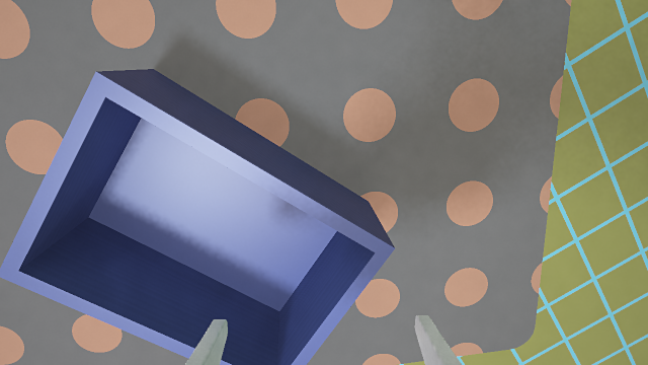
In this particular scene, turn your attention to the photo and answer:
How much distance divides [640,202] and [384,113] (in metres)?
0.178

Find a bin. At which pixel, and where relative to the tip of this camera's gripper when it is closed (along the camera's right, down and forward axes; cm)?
[193,227], offset (-7.3, -3.0, 6.6)

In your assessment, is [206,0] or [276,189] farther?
[206,0]

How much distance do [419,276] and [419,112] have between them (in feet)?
0.340

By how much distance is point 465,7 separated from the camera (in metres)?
0.192

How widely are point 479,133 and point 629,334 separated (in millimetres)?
198

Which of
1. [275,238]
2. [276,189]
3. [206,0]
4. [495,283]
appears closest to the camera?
[276,189]

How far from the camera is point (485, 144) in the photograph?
215 mm

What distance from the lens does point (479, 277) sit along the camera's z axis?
242mm

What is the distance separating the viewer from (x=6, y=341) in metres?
0.227

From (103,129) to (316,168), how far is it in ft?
0.343

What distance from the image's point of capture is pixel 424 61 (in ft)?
0.649

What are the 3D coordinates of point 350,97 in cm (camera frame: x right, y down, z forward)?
(1.4, -4.5, 20.0)

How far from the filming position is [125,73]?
0.496 feet

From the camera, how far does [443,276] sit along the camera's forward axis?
24.0cm

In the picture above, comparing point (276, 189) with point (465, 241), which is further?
point (465, 241)

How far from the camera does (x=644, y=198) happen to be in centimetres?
23.6

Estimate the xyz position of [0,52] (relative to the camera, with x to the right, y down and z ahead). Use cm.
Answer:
(-15.5, -6.2, 18.0)
